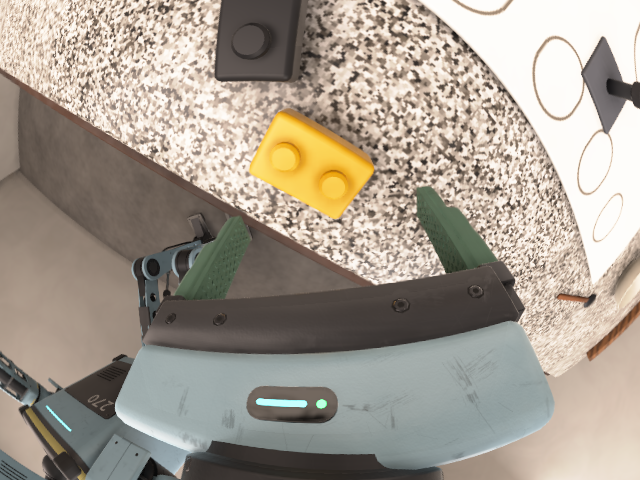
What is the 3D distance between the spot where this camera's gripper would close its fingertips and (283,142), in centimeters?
6.9

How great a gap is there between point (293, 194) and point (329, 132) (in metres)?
0.060

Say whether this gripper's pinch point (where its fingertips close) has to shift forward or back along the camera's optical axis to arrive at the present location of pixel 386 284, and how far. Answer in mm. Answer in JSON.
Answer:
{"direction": "back", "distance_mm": 87}

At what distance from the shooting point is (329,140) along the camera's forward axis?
17.6 cm

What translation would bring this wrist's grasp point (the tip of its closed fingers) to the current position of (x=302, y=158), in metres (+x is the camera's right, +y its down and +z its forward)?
(-0.018, -0.047, 0.032)

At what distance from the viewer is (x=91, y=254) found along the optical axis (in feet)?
3.856

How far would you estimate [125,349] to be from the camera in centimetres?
99.3

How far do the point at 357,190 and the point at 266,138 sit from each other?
8.4cm

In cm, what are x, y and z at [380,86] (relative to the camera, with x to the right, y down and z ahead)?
(5.2, -13.2, 18.0)

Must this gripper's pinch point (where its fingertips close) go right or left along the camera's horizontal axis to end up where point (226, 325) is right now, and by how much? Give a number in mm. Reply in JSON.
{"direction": "left", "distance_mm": 31}

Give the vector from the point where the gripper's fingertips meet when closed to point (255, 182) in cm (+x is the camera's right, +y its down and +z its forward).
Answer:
(-7.0, -4.2, 8.7)

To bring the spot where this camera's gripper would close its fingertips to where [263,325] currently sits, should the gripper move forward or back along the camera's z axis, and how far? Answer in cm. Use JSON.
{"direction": "back", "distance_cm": 9.0}

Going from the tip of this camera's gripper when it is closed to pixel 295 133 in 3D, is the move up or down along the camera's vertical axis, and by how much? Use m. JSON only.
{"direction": "up", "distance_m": 0.063}

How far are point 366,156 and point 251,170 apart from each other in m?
0.097

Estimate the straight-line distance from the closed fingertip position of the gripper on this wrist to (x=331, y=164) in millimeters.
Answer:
54

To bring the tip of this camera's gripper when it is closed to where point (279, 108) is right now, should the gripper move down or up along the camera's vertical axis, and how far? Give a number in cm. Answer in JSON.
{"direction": "up", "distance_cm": 10.1}

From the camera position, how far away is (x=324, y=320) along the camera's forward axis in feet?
0.194

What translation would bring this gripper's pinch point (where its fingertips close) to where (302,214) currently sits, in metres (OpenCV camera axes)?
(-0.023, -0.011, 0.106)

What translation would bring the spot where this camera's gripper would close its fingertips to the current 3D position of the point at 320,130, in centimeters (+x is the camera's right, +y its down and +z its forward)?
(-0.5, -6.8, 2.6)

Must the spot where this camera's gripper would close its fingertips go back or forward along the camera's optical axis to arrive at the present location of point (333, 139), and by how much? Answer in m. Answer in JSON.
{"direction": "forward", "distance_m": 0.027}
